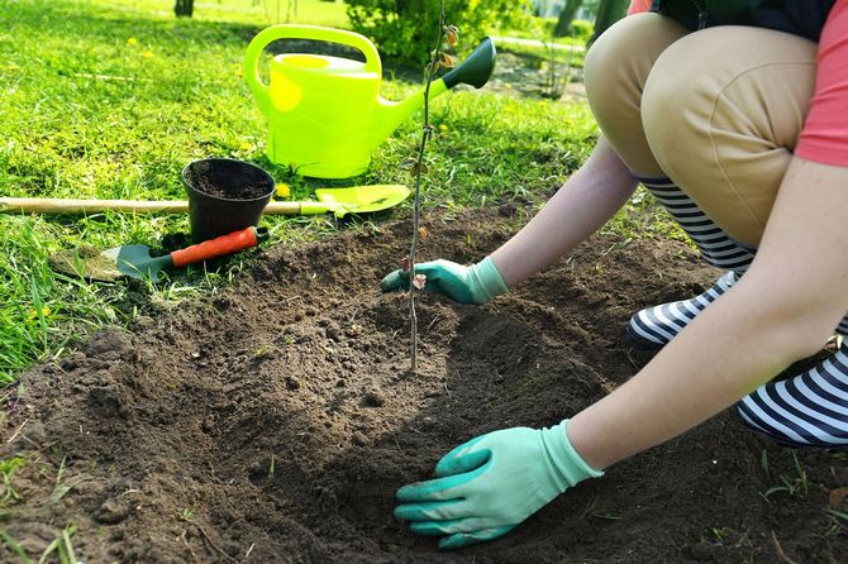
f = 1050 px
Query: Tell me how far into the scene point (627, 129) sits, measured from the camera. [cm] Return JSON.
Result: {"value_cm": 138}
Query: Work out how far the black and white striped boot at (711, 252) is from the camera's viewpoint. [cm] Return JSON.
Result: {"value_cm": 138}
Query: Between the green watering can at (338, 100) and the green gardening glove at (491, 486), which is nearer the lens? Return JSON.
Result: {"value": "green gardening glove"}
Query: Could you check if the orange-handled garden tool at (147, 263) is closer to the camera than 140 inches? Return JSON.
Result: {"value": true}
